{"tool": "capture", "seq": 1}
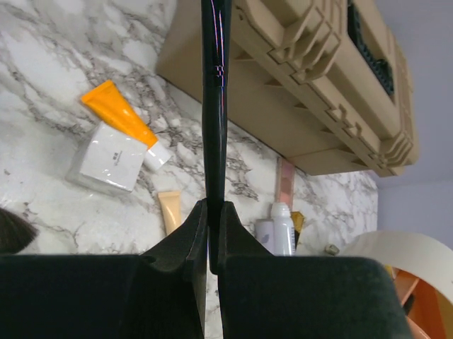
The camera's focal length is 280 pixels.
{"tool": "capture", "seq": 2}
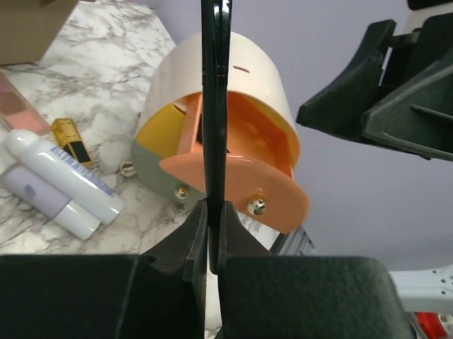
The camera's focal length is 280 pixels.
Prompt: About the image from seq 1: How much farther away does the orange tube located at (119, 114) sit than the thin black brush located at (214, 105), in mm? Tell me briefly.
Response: Around 199 mm deeper.

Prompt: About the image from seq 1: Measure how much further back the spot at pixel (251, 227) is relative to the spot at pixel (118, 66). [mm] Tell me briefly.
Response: Something like 125 mm.

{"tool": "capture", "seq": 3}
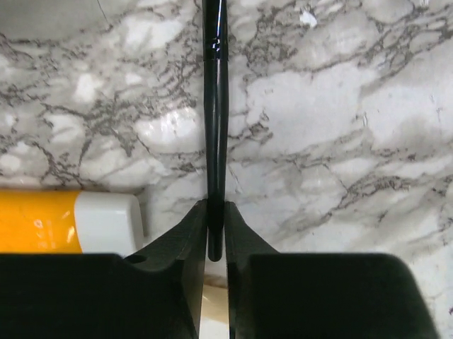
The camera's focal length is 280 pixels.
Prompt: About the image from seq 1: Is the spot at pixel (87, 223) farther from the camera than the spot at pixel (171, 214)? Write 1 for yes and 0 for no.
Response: 0

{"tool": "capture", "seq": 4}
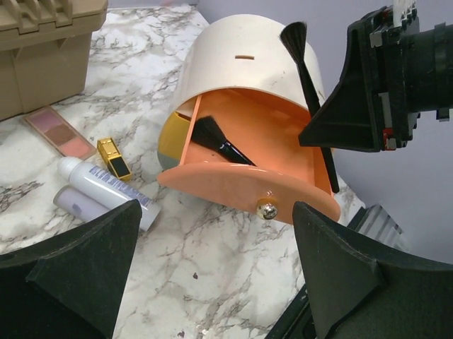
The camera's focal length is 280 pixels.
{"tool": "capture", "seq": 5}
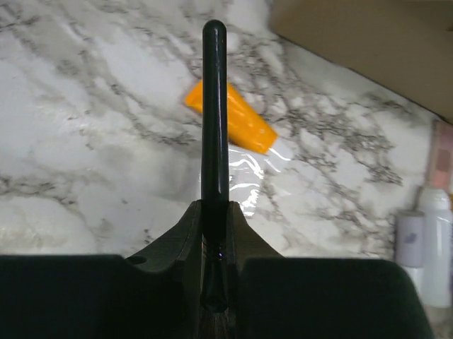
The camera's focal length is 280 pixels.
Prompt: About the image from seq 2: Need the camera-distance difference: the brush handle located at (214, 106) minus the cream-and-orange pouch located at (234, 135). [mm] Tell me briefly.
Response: About -269 mm.

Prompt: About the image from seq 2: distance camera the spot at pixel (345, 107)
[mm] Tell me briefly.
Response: 210 mm from the camera.

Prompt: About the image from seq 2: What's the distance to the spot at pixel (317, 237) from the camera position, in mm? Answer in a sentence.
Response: It's 801 mm away.

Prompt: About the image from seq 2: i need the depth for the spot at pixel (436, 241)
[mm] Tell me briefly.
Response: About 658 mm.

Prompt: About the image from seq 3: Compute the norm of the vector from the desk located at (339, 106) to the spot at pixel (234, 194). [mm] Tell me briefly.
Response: About 72 mm.

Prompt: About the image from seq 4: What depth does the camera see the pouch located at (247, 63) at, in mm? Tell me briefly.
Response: About 316 mm from the camera.

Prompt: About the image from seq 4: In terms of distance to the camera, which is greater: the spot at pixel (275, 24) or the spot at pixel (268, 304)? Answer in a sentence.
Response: It would be the spot at pixel (268, 304).

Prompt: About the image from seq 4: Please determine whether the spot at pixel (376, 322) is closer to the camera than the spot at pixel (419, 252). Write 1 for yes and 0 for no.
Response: 1

